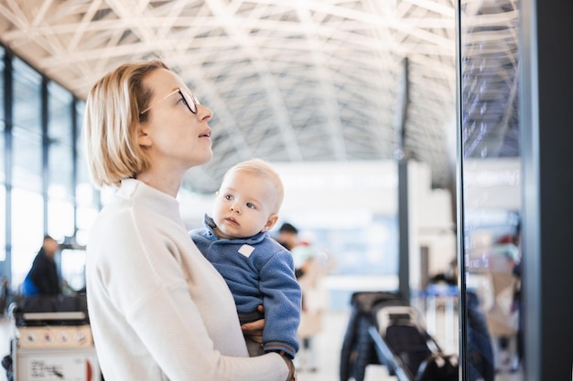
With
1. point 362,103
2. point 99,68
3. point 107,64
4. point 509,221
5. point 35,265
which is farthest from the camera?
point 362,103

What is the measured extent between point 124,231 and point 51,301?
3.83 meters

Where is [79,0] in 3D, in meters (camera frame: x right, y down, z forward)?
(-2.38, -2.18, 8.18)

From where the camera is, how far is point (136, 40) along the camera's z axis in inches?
670

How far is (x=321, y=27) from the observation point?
22531mm

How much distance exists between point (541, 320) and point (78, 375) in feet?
12.9

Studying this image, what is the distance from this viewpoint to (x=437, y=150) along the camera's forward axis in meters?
41.8

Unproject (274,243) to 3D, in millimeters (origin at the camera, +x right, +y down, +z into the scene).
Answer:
(-35, 151, 2023)

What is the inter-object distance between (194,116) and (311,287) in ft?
25.4

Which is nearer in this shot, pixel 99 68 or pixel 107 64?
pixel 99 68

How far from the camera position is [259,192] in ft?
6.76

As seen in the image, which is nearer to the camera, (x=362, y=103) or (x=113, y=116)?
(x=113, y=116)

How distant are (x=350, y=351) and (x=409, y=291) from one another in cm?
199

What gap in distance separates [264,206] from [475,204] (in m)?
0.72

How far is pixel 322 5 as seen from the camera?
60.2ft

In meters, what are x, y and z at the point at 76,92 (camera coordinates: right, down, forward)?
(-5.14, -2.40, 17.47)

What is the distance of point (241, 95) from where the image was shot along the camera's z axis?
108 feet

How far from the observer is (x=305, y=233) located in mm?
23219

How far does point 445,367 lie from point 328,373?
4.68 m

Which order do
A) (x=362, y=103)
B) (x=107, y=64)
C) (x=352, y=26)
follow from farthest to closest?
(x=362, y=103) > (x=352, y=26) > (x=107, y=64)

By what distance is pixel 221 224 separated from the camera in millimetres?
2006

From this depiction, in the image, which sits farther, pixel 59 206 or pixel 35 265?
pixel 59 206

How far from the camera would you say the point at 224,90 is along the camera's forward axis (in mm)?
30672
